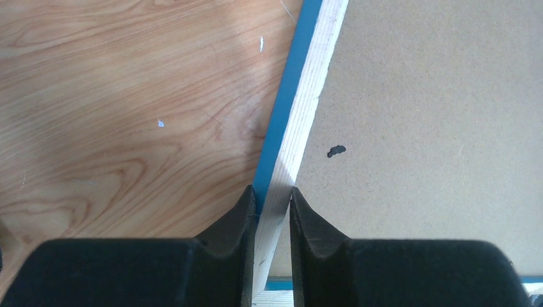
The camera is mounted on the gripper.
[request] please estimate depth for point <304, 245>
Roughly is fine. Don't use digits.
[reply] eight centimetres
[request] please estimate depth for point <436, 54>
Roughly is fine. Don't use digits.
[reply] nineteen centimetres
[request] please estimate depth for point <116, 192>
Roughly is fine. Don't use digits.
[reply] thirteen centimetres
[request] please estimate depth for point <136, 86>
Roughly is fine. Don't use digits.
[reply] twelve centimetres
